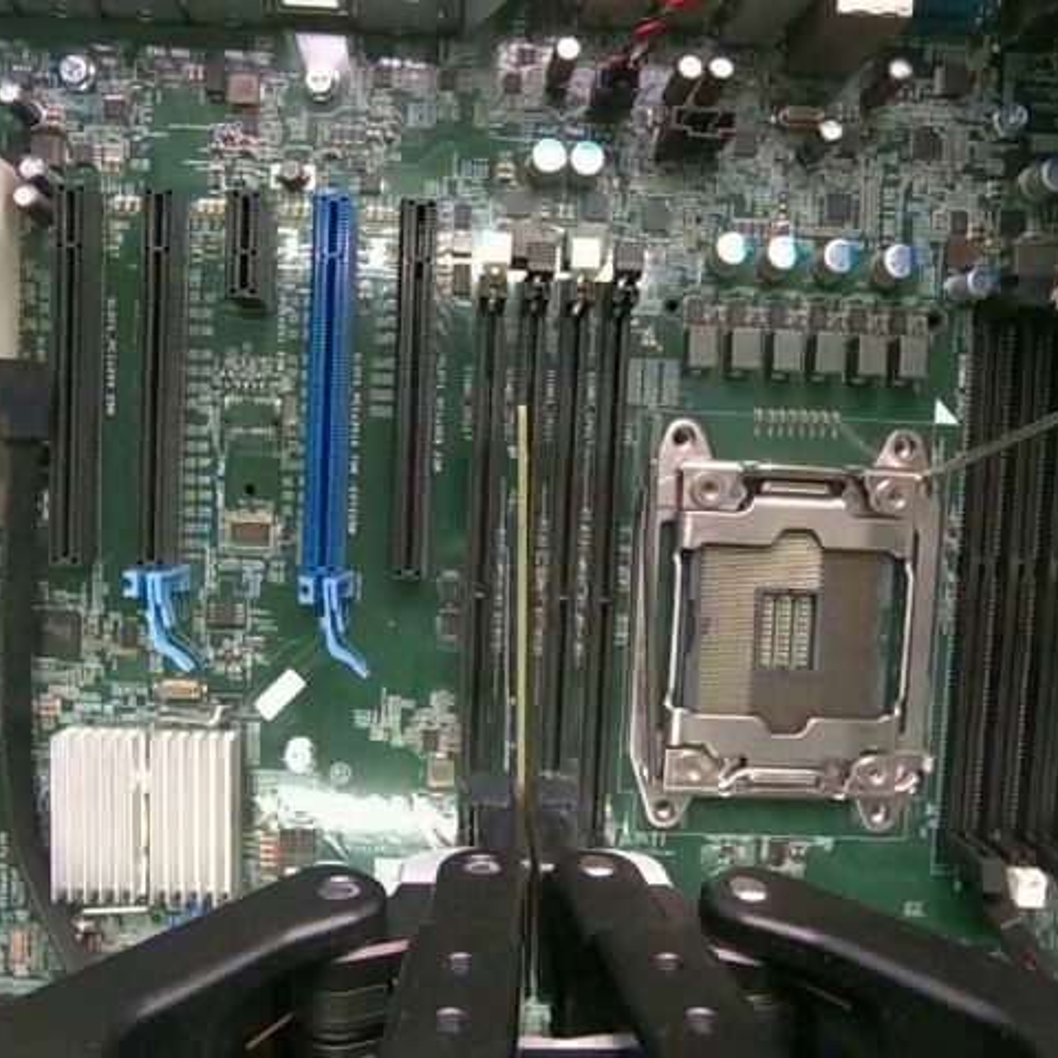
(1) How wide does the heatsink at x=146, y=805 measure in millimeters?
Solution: 45
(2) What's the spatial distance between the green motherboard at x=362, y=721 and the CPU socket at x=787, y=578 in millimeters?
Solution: 113
